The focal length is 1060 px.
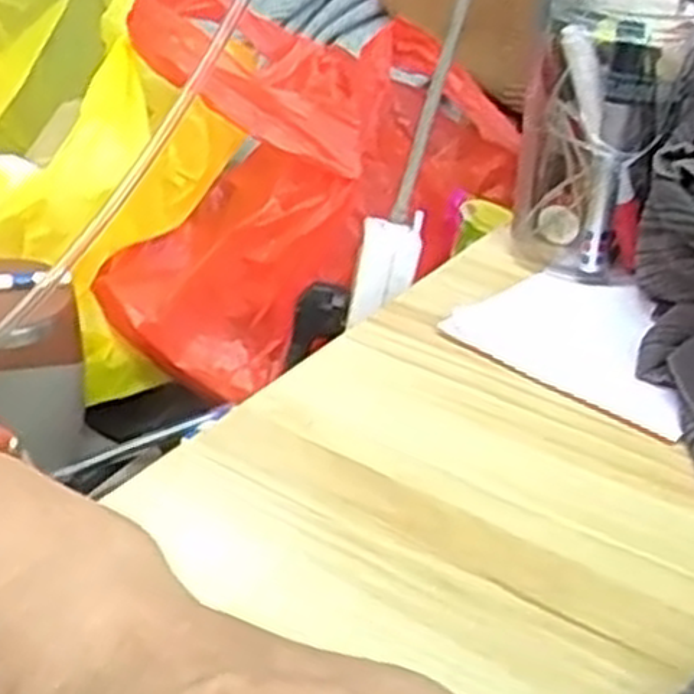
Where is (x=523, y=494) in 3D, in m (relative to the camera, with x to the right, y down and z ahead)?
(0.071, 0.060, 0.430)

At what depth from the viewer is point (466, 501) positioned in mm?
425

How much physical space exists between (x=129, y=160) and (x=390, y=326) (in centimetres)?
21.7

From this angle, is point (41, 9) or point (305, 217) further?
point (41, 9)

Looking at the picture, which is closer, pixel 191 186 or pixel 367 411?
pixel 367 411

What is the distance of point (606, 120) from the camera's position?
1.851ft

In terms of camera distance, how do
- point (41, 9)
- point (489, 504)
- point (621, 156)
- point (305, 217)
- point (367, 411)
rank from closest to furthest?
point (489, 504) → point (367, 411) → point (621, 156) → point (305, 217) → point (41, 9)

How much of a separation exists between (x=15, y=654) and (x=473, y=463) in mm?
282

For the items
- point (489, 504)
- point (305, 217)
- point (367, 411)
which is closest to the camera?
point (489, 504)

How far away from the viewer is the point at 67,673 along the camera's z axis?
17.7 cm

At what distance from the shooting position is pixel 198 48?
61.2 cm

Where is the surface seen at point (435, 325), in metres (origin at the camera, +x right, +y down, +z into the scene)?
(0.044, -0.011, 0.533)

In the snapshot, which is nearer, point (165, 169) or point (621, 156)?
point (621, 156)

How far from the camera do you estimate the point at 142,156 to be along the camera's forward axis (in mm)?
629

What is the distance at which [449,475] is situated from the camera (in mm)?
436

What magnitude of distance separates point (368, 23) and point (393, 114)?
0.526ft

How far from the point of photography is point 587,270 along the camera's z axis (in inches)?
23.24

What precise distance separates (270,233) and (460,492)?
0.267 meters

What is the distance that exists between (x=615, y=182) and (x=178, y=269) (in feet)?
1.026

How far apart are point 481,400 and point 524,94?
17.70 inches

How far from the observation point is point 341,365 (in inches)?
19.86

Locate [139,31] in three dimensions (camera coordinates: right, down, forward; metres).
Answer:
(-0.125, -0.190, 0.630)

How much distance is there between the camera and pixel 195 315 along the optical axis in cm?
69.0
